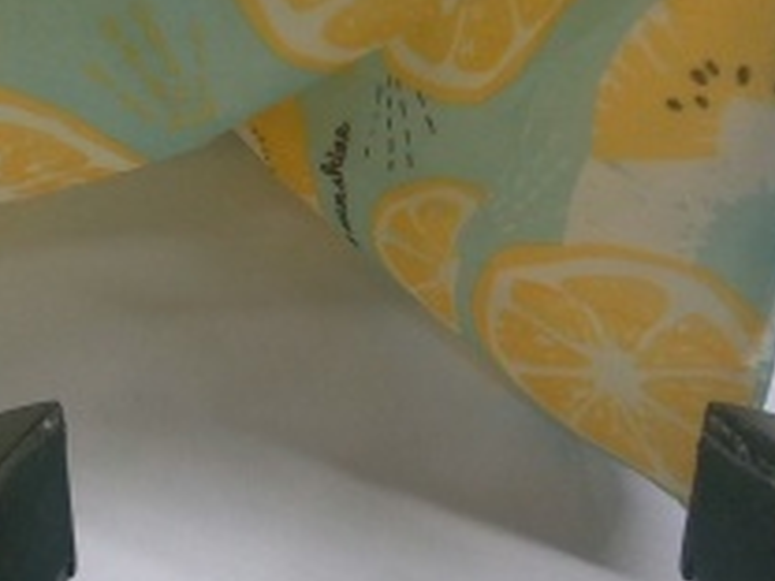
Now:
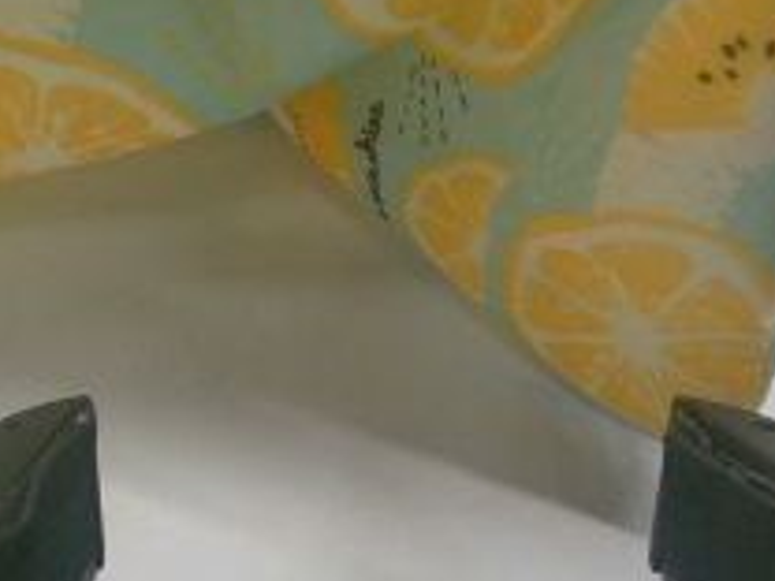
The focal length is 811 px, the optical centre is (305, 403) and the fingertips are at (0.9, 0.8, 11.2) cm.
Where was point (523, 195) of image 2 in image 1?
[492, 224]
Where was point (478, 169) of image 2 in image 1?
[446, 196]
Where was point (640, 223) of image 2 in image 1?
[613, 256]
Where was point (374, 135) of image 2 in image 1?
[340, 159]
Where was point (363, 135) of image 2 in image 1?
[329, 158]
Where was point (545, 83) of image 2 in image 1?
[514, 107]
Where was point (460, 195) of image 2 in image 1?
[427, 223]
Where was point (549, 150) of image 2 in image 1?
[518, 178]
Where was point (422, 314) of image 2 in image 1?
[395, 343]
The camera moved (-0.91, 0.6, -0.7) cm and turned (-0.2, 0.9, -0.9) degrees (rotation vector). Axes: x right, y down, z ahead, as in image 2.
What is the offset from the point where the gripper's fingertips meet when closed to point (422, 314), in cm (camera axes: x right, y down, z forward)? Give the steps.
Same point in image 1: (395, 343)
Lens distortion: small
With the camera's turn undone = (395, 343) rotated by (0.2, -0.9, 0.9) degrees = (383, 342)
Parallax in x = 383 - 422 = -39 px
Pixels from centre = 383 - 305 = 78 px
Depth = (focal length × move right - pixels from centre × move ahead) / parallax = (811 × (-0.91) - 78 × (-0.7)) / (-39) = (-738.01 - (-54.6)) / (-39) = -683.41 / (-39) = 17.5 cm
Right of the camera = (x - centre x) × depth / focal length = (422 - 305) × 17.5 / 811 = 2.5 cm
Down from the camera = (y - centre y) × depth / focal length = (314 - 403) × 17.5 / 811 = -1.9 cm
From the fingertips = (right, down, depth) - fingertips = (2.5, -1.9, 17.5) - (0.9, 0.8, 11.2) = (1.6, -2.7, 6.3) cm
Between the fingers? no
